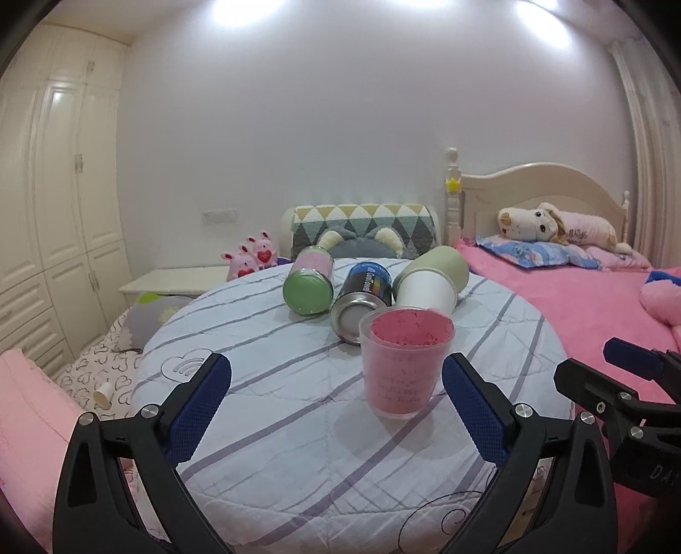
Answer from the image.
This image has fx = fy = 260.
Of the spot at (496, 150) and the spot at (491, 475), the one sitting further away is the spot at (496, 150).
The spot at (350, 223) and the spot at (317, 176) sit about 33.3 cm from each other.
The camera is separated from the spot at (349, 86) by 107.6 cm.
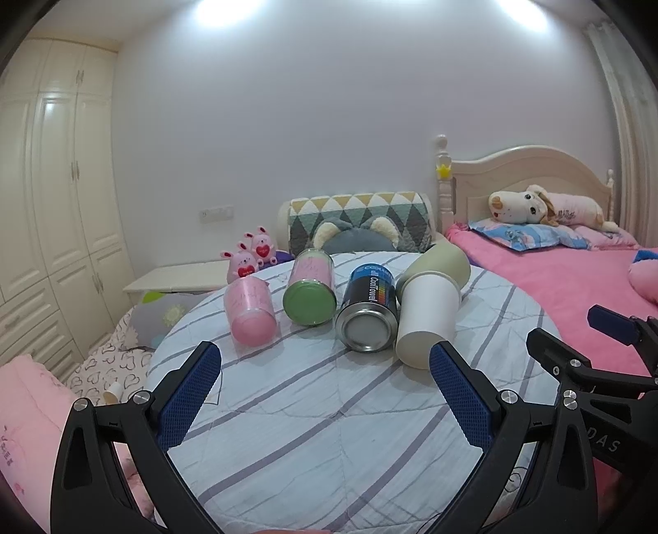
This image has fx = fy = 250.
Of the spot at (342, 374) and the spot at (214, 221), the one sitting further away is the spot at (214, 221).
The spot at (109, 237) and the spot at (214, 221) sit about 94.3 cm from each other.
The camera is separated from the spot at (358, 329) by 24.6 cm.
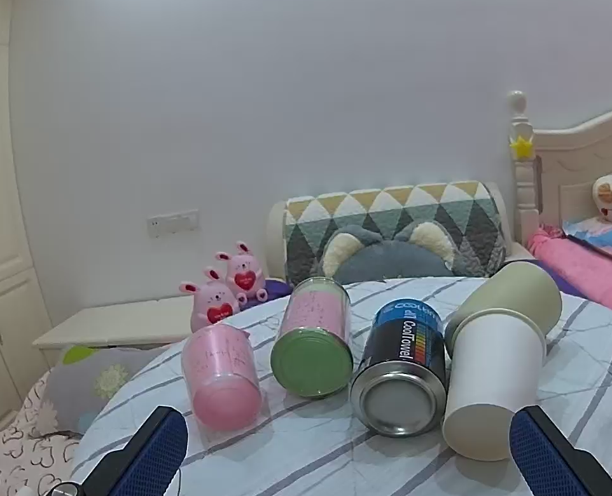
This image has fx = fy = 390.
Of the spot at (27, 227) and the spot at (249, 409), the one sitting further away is the spot at (27, 227).
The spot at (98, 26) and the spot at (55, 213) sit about 87.0 cm from each other.
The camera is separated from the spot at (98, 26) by 133.1 cm.
